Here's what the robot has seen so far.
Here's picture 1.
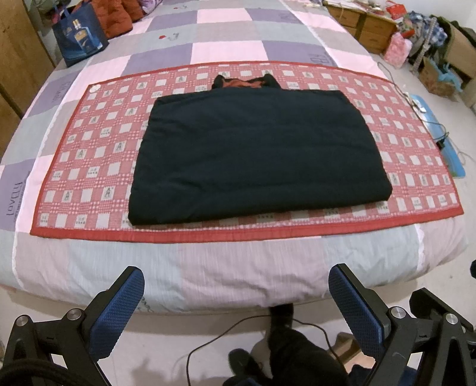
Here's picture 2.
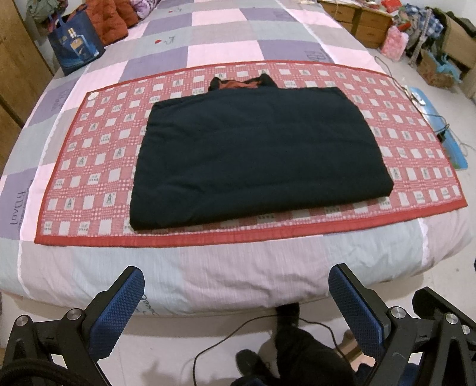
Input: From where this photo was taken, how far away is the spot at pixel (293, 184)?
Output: about 35.1 cm
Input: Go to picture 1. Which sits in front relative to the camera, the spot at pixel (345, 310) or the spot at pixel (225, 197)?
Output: the spot at pixel (345, 310)
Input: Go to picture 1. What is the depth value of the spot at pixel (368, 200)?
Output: about 34.2 cm
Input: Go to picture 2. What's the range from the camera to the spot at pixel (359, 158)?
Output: about 35.8 cm
